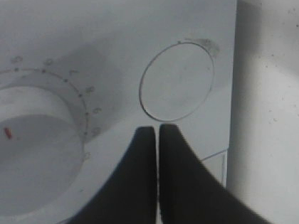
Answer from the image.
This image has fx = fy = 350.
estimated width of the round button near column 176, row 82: 34 mm
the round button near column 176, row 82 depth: 143 mm
